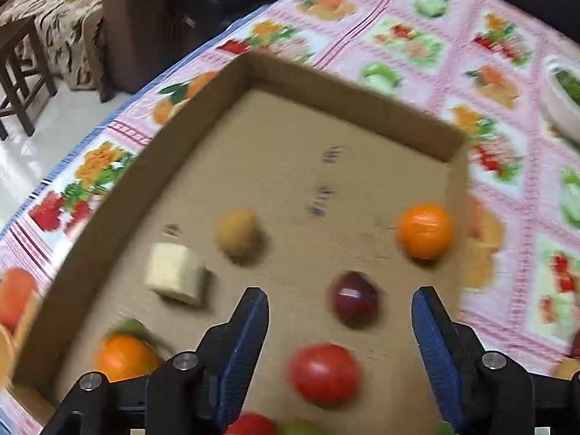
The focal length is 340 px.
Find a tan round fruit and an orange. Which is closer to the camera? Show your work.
Tan round fruit: at (238, 229), depth: about 18.7 cm
Orange: at (425, 226), depth: about 20.8 cm
Depths: 18.7 < 20.8
Answer: tan round fruit
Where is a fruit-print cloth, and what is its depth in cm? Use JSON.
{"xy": [385, 22], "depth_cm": 41.0}
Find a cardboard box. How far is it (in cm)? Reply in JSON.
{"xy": [329, 160], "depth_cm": 25.8}
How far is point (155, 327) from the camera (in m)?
0.16
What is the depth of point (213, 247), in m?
0.20
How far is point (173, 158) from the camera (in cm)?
21.8
